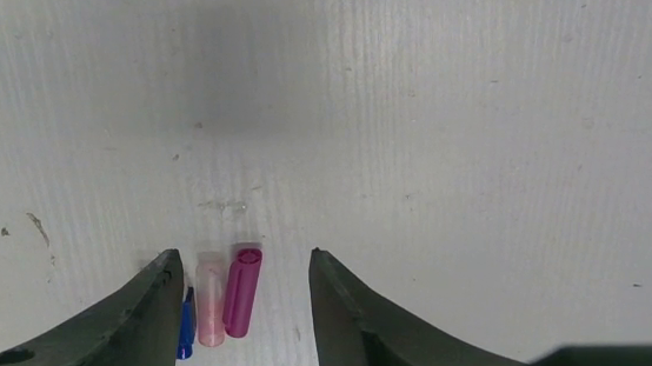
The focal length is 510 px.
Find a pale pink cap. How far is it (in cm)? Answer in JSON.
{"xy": [211, 301], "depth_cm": 23.1}
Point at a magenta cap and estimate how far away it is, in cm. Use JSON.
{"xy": [243, 291], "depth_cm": 22.6}
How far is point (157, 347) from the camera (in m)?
0.106
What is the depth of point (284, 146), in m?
0.208
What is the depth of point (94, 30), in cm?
19.3
